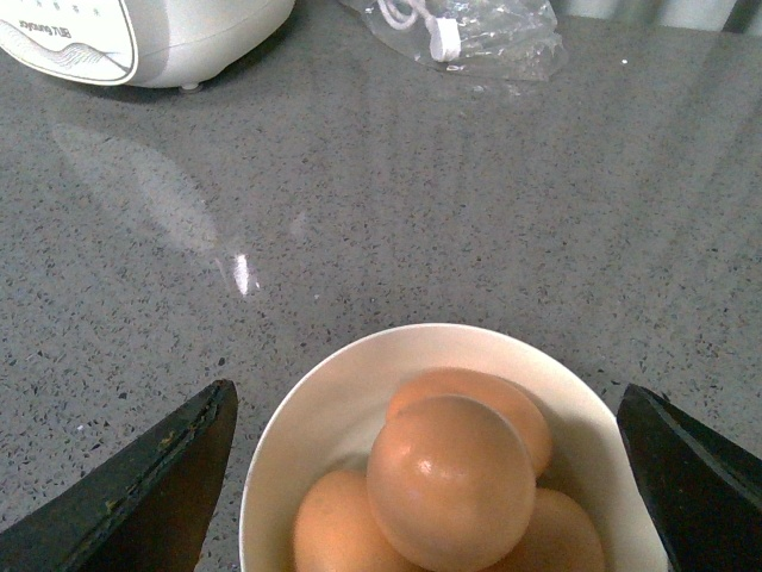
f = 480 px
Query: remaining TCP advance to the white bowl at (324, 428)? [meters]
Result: 0.043m
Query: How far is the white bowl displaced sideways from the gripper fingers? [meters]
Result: 0.028m left
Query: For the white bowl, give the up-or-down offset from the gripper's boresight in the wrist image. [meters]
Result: 0.054m down
